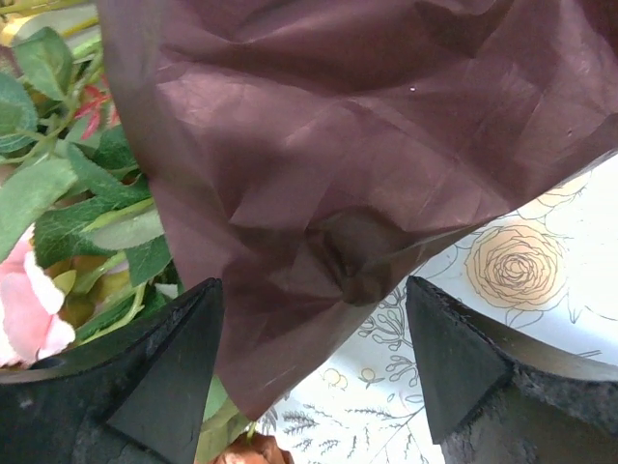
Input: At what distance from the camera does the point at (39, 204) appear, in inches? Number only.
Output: 6.0
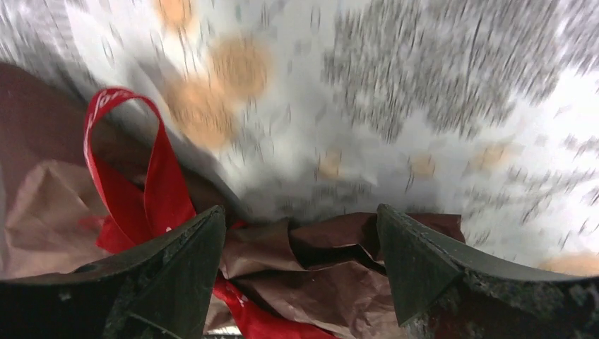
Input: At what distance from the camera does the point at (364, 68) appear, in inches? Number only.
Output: 4.9
